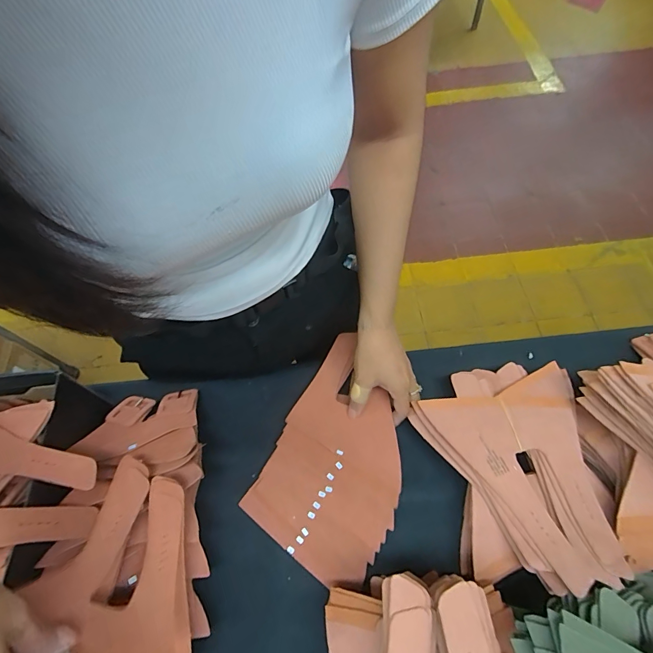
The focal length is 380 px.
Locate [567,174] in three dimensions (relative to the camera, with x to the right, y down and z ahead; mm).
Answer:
(1084, -686, 1726)

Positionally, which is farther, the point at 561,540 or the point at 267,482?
the point at 267,482

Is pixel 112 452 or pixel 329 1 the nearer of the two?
pixel 329 1

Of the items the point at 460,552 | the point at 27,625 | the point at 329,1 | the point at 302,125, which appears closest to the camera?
the point at 329,1

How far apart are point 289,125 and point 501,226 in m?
1.630

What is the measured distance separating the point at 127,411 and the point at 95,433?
0.043 meters

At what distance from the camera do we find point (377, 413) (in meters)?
0.479

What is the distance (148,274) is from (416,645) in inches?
12.72

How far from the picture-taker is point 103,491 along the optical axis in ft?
1.329

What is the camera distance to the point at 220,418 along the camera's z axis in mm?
512

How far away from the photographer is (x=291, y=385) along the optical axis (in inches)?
20.71

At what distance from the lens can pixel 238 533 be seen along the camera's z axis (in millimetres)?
446

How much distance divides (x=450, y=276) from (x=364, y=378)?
116.1cm

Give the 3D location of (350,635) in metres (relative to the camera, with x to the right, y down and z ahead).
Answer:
(0.021, 0.272, 0.337)

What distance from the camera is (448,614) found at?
298 mm

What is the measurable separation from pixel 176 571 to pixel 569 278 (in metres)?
1.593

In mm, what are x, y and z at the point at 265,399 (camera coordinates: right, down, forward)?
(-83, 99, 520)

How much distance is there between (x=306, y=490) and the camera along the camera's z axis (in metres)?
0.451

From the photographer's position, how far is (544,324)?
139.3cm

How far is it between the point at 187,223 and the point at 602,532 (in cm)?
45.0

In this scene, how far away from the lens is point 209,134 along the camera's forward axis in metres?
0.193

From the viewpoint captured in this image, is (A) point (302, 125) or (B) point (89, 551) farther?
(B) point (89, 551)

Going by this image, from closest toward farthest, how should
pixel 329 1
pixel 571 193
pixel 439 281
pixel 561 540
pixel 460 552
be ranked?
1. pixel 329 1
2. pixel 561 540
3. pixel 460 552
4. pixel 439 281
5. pixel 571 193
